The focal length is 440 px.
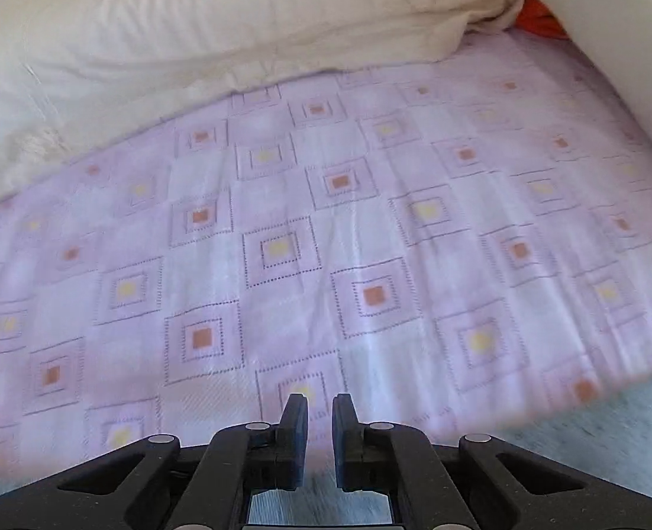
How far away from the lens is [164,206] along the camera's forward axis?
9.72 inches

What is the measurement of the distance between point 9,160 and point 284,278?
22.4cm

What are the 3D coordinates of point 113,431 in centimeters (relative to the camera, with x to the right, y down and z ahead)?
(-9.2, 7.0, 16.6)

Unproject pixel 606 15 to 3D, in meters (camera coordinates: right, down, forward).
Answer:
(0.213, -0.198, 0.251)

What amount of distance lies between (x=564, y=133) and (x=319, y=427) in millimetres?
251

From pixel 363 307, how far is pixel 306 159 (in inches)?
4.23

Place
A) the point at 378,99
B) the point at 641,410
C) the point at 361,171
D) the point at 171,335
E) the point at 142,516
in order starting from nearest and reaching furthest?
the point at 142,516 → the point at 641,410 → the point at 171,335 → the point at 361,171 → the point at 378,99

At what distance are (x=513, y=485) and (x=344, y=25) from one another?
0.343 m

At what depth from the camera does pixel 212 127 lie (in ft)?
0.952

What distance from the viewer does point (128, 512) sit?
0.186 feet

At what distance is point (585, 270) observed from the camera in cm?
19.6

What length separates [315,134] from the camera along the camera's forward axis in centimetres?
27.5

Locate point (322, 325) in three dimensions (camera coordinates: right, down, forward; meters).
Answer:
(-0.002, 0.026, 0.193)

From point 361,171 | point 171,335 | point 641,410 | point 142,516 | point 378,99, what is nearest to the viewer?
point 142,516

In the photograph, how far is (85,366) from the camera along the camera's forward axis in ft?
0.611

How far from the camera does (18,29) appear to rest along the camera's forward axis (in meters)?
0.265

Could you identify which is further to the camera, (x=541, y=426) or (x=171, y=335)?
(x=171, y=335)

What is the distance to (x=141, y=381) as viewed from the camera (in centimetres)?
18.1

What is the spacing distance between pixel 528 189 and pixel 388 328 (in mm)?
123

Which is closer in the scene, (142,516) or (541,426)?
(142,516)

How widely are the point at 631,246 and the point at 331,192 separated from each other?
6.73 inches

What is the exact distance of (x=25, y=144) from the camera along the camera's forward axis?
0.255 metres
